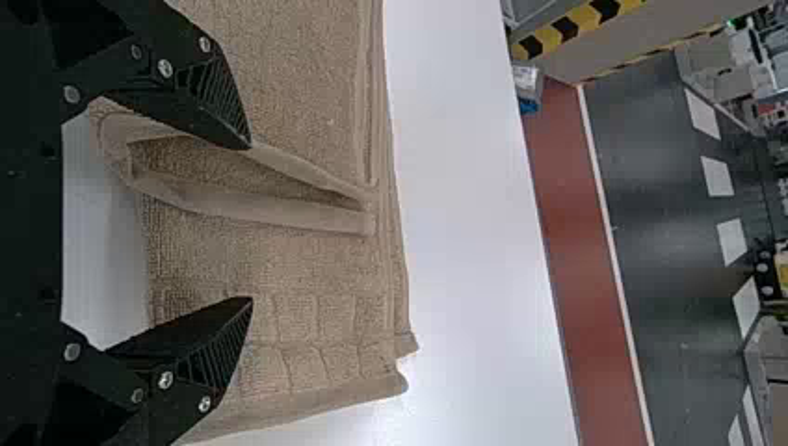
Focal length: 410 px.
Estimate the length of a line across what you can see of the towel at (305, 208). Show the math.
True size ≈ 16.7 cm
Edges: (142, 225), (397, 199)
Size in pixels = sqrt((397 - 142)^2 + (225 - 199)^2) = 256 px
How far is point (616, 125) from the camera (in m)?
3.31
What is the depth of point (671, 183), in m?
4.20
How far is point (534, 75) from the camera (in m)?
2.02
